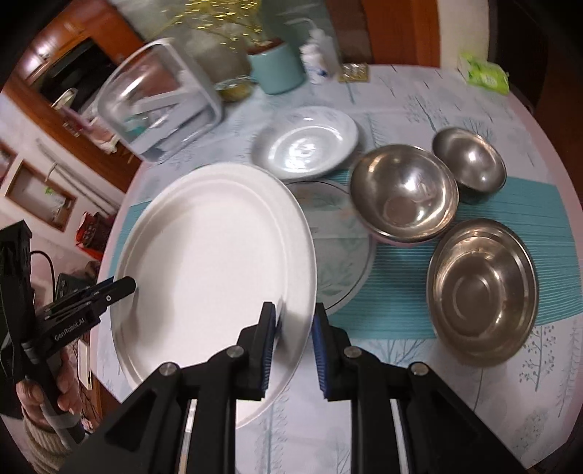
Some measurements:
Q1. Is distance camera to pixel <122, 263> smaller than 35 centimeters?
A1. yes

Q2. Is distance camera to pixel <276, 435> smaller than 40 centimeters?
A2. yes

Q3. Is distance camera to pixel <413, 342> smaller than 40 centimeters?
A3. yes

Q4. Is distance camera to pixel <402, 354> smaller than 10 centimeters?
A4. no

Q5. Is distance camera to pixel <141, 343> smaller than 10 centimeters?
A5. no

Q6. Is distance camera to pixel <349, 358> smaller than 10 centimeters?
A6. yes

